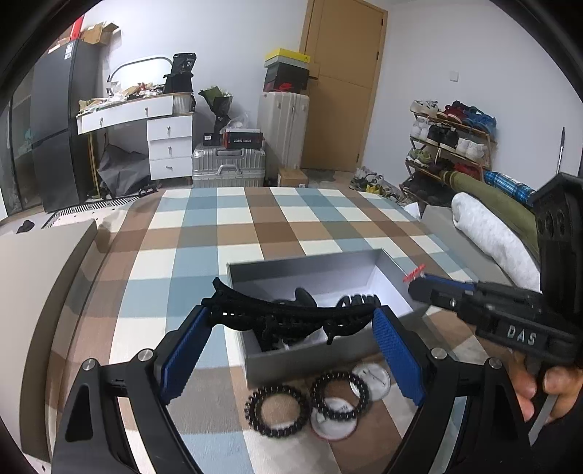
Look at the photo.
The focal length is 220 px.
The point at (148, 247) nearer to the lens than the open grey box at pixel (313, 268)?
Nope
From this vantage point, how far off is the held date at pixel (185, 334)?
I don't see the held date anywhere in the frame.
